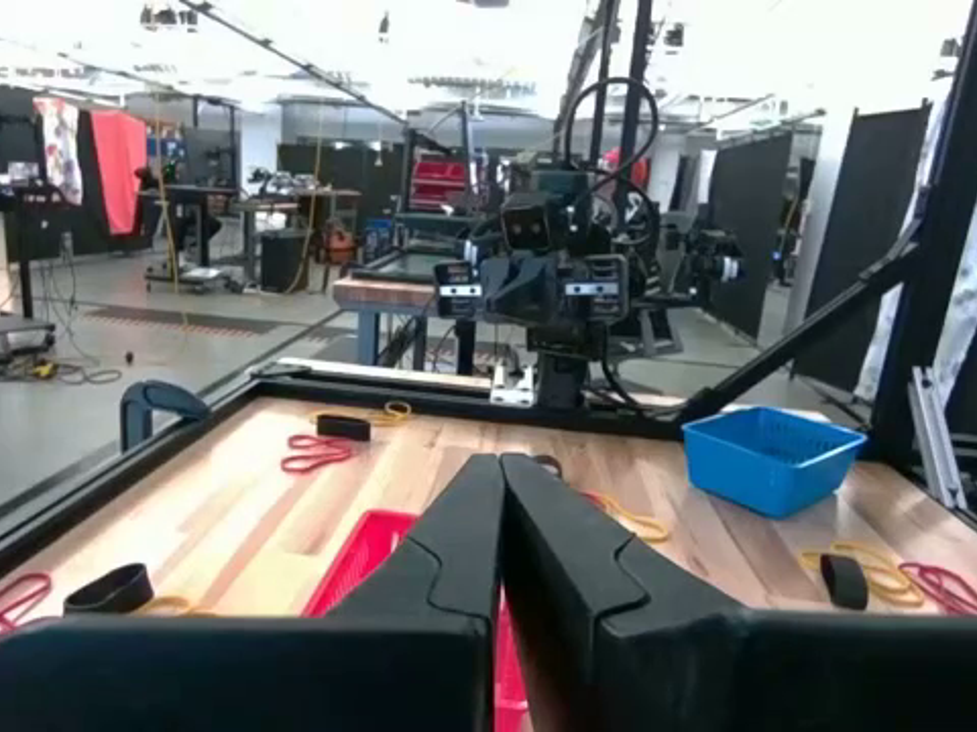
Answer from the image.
> Where does the red basket at (383, 527) sit, left or right, with respect to the gripper?
left
> What is the projected distance from the fingertips to the red basket at (383, 527) along the approach direction in centimeters?
25.7 cm
> To aim straight at the red basket at (383, 527), how far up or down in the gripper's frame should the gripper travel in centimeters?
17.6 cm down
